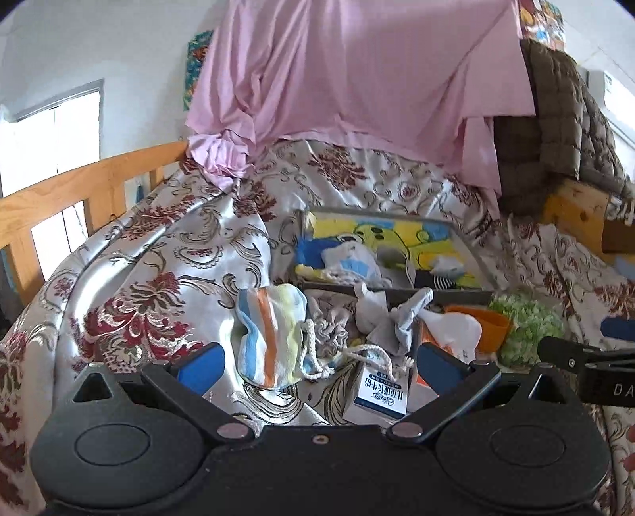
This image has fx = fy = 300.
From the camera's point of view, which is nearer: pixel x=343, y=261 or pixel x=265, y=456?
pixel x=265, y=456
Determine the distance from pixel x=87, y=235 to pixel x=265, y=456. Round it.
approx. 21 inches
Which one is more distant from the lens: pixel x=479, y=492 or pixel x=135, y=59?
pixel x=135, y=59
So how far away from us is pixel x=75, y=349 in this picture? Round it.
approx. 8 inches
